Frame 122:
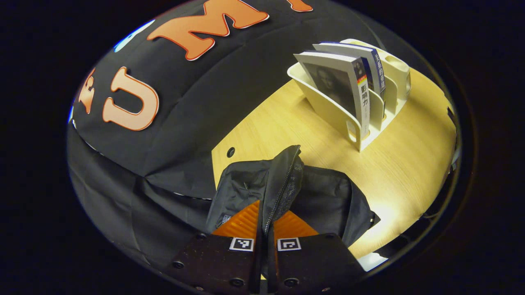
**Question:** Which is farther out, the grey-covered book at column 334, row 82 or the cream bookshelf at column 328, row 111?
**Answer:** The cream bookshelf

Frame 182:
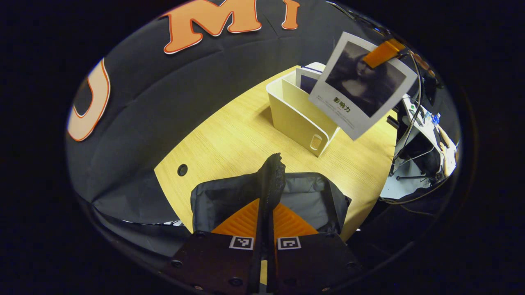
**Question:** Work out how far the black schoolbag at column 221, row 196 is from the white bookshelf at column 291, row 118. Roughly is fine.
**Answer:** About 33 centimeters

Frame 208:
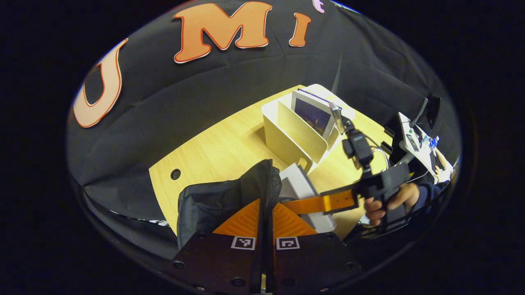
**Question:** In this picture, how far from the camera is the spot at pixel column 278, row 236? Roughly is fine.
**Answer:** About 8 centimeters

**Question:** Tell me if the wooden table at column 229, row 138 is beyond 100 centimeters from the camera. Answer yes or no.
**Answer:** No

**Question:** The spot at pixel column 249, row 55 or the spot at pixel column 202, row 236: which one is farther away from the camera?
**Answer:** The spot at pixel column 249, row 55

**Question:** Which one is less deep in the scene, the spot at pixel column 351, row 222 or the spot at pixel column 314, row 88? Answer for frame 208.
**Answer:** The spot at pixel column 351, row 222

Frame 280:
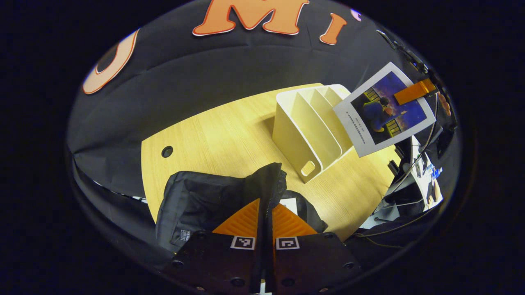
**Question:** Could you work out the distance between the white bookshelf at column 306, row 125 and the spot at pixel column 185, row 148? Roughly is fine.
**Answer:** About 45 centimeters

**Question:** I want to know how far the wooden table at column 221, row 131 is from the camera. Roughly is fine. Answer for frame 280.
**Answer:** About 49 centimeters

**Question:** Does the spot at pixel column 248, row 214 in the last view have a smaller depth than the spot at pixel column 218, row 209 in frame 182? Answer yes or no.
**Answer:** Yes

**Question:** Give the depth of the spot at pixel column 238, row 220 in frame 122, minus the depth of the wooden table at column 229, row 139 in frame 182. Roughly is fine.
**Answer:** -41 centimeters

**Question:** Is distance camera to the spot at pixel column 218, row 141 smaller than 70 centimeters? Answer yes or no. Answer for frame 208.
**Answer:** Yes

